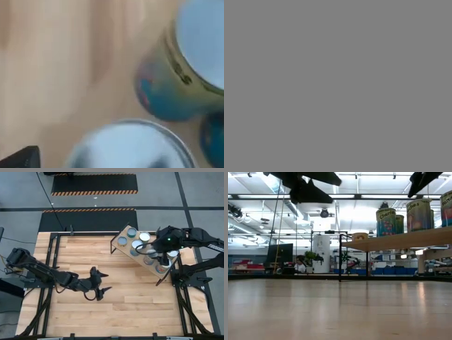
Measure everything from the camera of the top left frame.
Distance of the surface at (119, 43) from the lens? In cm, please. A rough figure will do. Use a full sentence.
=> Seen from the camera, the surface at (119, 43) lies at a depth of 43 cm.
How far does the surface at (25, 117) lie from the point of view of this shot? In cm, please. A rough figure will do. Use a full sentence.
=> The camera is separated from the surface at (25, 117) by 38 cm.
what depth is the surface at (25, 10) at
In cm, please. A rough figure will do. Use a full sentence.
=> From where the picture was taken, the surface at (25, 10) is about 42 cm away.
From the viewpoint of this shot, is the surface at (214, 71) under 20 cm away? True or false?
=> true
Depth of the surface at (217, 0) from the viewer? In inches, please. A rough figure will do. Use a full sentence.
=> From where the picture was taken, the surface at (217, 0) is about 7 in away.
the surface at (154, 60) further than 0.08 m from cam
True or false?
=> true
